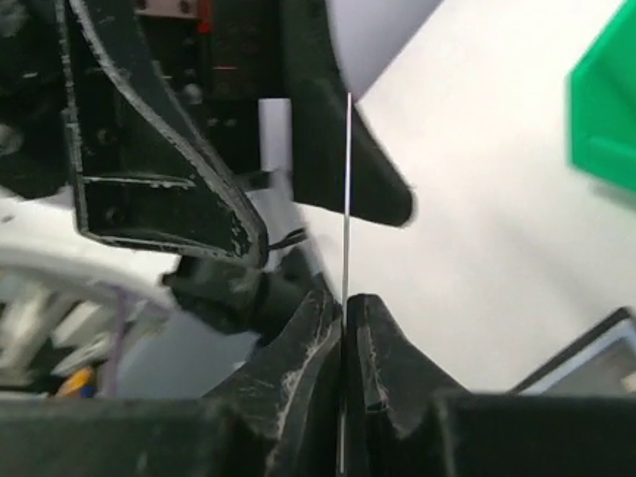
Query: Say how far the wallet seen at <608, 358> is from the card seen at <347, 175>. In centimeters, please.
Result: 20.0 cm.
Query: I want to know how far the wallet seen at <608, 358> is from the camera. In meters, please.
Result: 0.324 m.
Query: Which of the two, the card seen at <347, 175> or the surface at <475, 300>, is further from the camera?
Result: The surface at <475, 300>.
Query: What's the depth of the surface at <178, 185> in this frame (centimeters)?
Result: 20.3 cm.
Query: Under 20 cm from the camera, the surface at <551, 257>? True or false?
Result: False.
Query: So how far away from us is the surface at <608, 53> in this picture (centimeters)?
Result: 34.9 cm.
